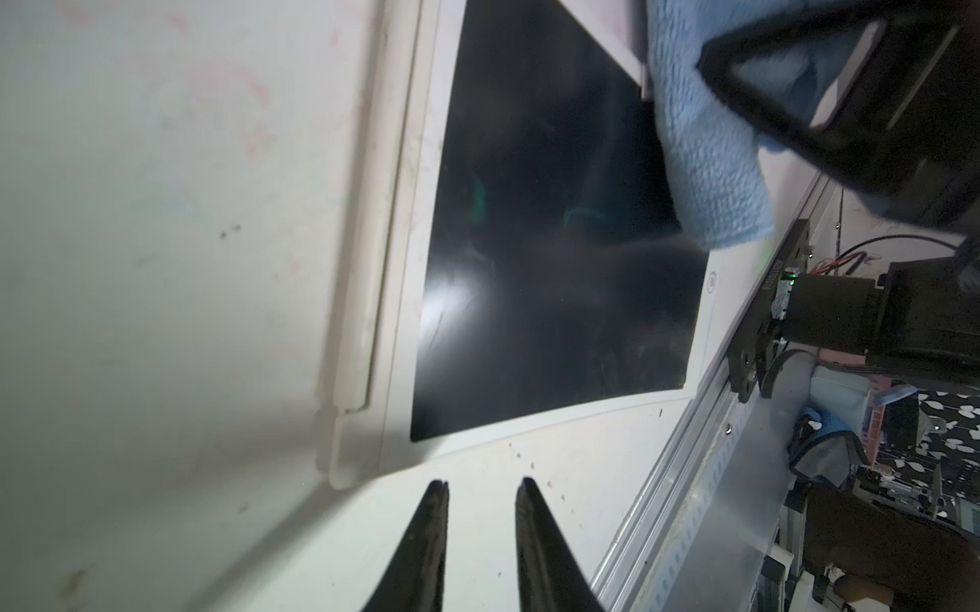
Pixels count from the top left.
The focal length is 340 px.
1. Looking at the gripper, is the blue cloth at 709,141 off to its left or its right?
right
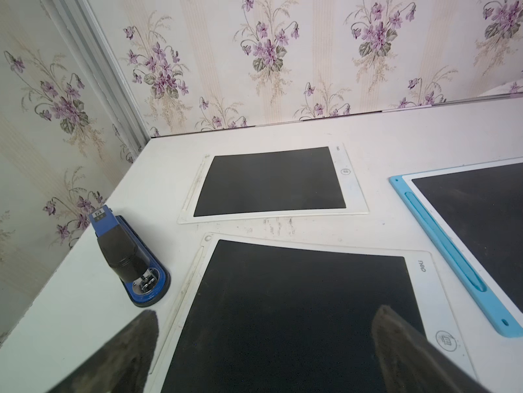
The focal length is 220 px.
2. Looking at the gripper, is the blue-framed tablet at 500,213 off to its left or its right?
right
